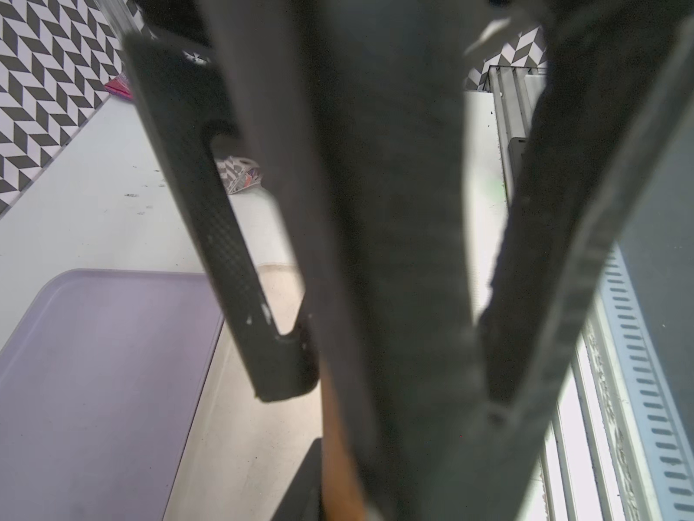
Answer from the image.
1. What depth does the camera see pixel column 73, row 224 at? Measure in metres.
About 0.394 m
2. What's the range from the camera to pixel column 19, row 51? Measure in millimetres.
About 419 mm
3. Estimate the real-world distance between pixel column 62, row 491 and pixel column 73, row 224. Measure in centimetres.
About 30.4 cm
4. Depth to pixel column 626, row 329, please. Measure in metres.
About 0.312 m
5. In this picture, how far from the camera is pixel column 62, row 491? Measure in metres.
About 0.252 m
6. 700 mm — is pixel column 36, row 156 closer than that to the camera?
Yes
